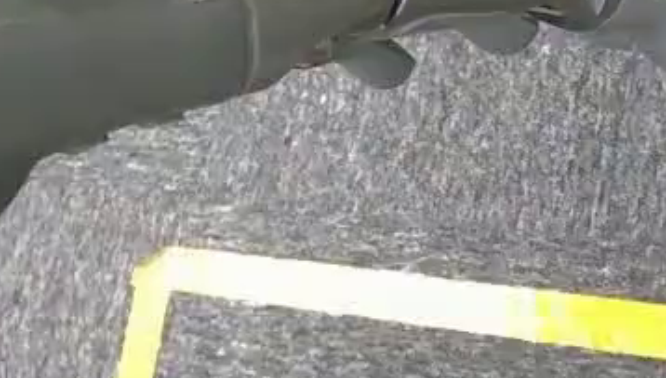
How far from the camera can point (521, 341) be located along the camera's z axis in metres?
0.72

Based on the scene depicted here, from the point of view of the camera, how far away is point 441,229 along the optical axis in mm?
795

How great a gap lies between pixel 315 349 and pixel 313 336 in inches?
0.54

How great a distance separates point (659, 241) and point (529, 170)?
14.6 centimetres

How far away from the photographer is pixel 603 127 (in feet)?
2.41

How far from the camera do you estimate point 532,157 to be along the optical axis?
764 millimetres

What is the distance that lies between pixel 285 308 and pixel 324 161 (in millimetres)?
161

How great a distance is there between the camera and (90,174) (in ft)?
3.44

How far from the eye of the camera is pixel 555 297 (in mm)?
717

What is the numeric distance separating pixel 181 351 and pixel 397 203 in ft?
0.97

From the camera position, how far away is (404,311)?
2.604 ft

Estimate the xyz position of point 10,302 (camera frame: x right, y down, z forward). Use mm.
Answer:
(-381, 142, 1065)

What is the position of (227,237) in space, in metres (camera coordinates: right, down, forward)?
(-0.110, 0.055, 0.926)

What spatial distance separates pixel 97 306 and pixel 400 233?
390 millimetres

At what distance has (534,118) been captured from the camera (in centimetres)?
77.5

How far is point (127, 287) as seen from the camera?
3.215 feet

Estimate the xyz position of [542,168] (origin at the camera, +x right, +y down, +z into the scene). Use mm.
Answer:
(200, -21, 756)

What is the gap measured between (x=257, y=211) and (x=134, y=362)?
0.22m
